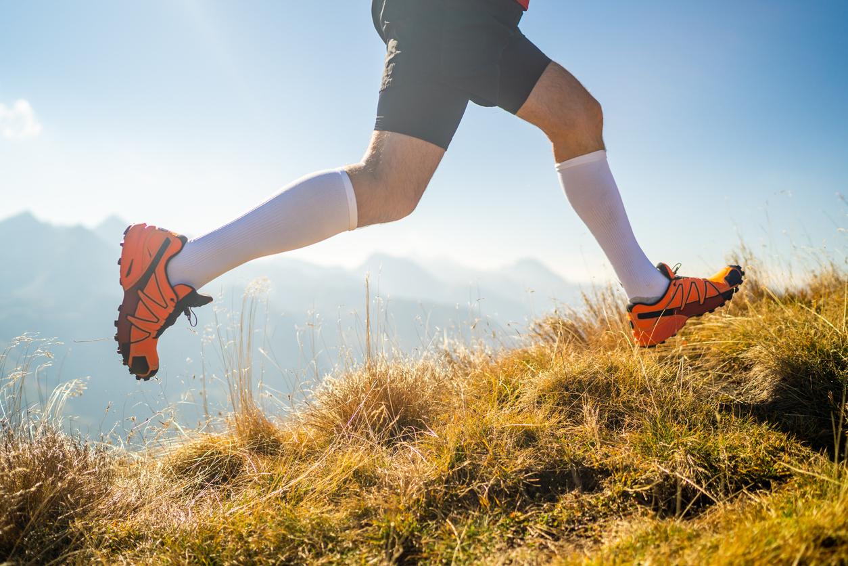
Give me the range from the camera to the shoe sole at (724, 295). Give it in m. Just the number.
1.117
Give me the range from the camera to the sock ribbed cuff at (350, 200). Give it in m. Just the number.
0.888
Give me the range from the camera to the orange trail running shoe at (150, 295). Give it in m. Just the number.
0.887
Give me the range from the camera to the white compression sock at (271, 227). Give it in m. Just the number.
0.873
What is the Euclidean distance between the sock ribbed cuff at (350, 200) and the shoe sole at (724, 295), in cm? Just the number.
87.0
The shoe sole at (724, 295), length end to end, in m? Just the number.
0.280
